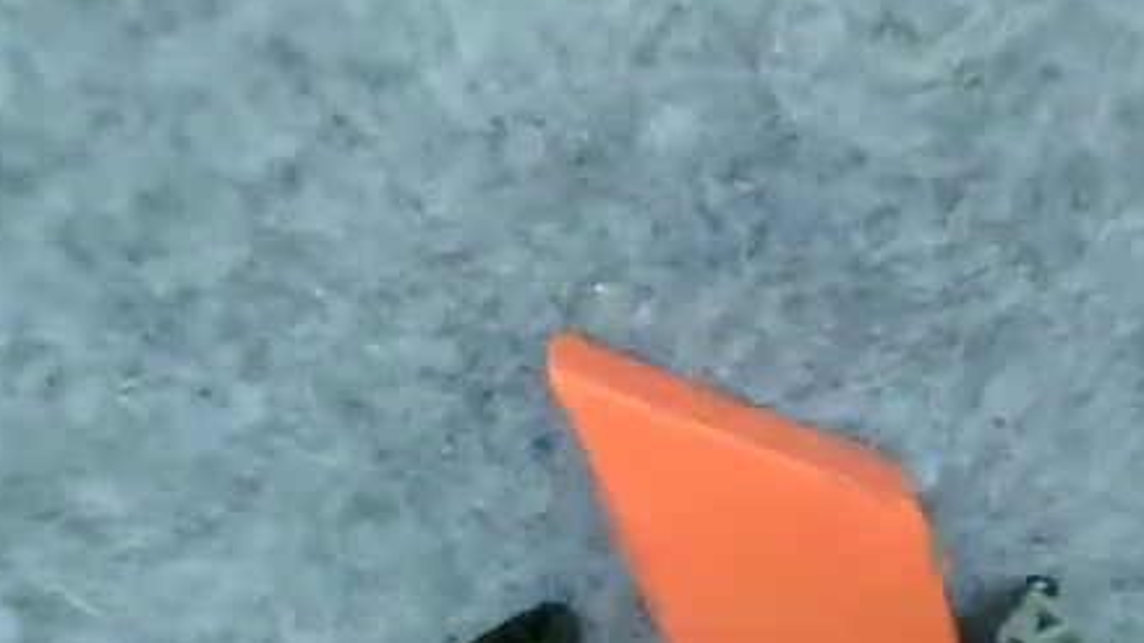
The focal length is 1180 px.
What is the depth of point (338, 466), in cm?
10.5
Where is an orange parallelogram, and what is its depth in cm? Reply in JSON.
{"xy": [774, 542], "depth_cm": 10.1}
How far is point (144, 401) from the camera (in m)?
0.100
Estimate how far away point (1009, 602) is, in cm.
12.0
